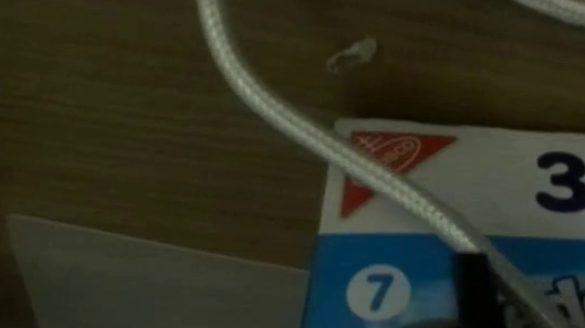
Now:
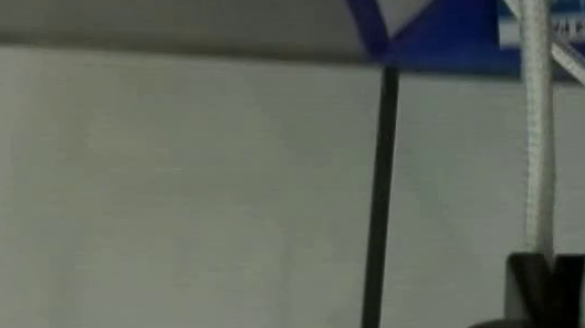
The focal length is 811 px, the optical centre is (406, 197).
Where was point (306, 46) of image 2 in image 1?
out of view
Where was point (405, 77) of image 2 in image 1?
out of view
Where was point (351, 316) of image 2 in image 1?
out of view
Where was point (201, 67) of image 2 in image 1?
out of view
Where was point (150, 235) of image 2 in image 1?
out of view
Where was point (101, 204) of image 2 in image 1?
out of view
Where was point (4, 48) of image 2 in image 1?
out of view
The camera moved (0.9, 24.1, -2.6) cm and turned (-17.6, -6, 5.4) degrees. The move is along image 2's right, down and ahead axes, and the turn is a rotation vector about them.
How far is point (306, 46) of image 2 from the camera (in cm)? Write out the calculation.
Same point in image 1: out of view, so can't triangulate
Depth ≈ 32.8 cm
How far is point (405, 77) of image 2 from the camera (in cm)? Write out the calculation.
Same point in image 1: out of view, so can't triangulate
Depth ≈ 32.5 cm
